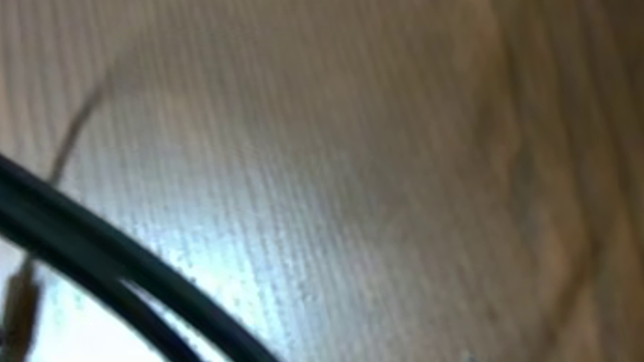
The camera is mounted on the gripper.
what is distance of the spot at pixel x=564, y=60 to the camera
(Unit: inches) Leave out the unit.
7.9
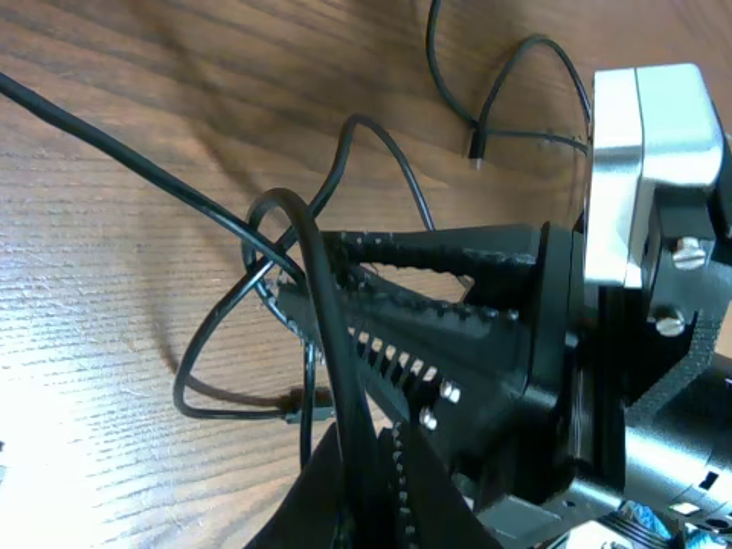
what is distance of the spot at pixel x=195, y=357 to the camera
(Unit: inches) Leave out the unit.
9.5
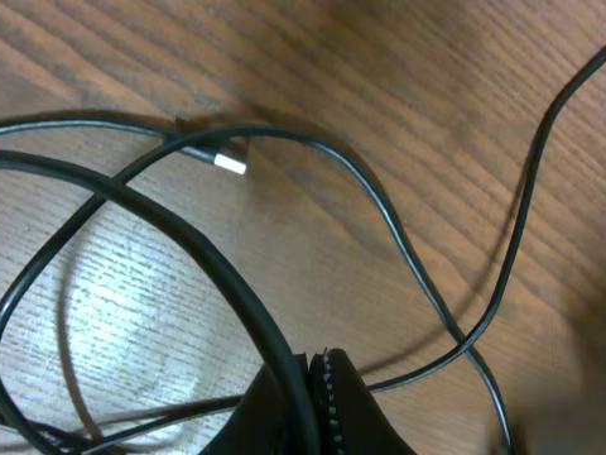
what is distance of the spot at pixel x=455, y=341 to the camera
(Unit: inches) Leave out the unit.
8.9
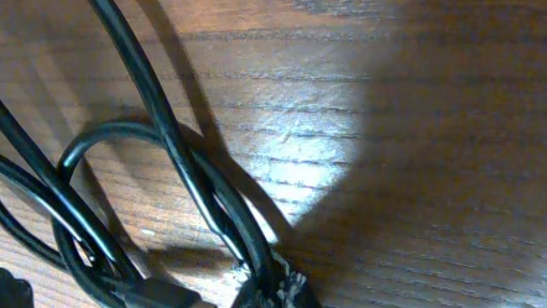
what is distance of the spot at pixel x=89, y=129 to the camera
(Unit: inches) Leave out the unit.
4.3
